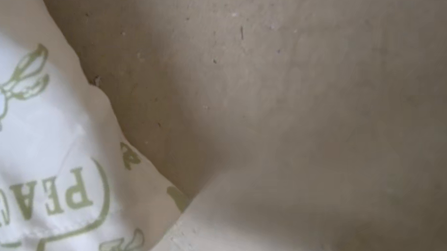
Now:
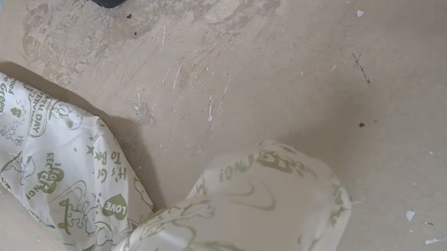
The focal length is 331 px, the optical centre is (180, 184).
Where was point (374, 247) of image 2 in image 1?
out of view
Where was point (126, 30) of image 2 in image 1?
out of view
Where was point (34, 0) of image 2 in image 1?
out of view
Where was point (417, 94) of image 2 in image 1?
out of view
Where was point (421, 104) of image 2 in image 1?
out of view
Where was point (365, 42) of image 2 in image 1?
out of view
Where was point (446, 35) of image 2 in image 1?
out of view
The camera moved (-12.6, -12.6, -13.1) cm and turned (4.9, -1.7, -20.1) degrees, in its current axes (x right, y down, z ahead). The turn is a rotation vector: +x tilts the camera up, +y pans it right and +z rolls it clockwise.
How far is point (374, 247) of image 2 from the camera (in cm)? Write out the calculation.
In image 1: out of view, so can't triangulate
Depth ≈ 26.4 cm
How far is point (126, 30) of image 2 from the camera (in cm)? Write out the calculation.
In image 1: out of view, so can't triangulate
Depth ≈ 40.8 cm
